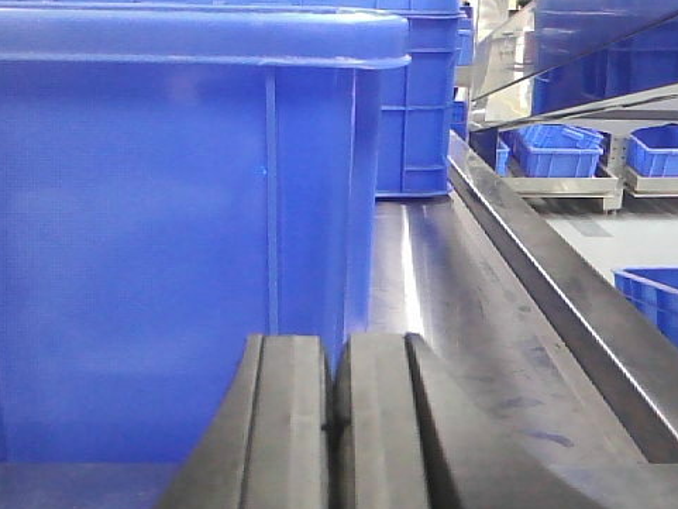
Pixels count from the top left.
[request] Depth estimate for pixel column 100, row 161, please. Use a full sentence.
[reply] The range from the camera to pixel column 100, row 161 is 21.9 cm.
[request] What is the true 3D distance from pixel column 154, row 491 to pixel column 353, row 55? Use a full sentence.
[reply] In the real scene, pixel column 154, row 491 and pixel column 353, row 55 are separated by 15.1 cm, point to point.
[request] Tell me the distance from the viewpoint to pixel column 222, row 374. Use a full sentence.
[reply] From where the picture was taken, pixel column 222, row 374 is about 24.4 cm away.
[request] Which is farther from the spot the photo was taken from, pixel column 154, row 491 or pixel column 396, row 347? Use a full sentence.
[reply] For pixel column 154, row 491 versus pixel column 396, row 347, the deeper object is pixel column 154, row 491.
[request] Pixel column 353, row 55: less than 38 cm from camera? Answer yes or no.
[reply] yes
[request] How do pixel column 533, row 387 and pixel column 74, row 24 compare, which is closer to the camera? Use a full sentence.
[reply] From the camera's viewpoint, the closer of pixel column 533, row 387 and pixel column 74, row 24 is pixel column 74, row 24.
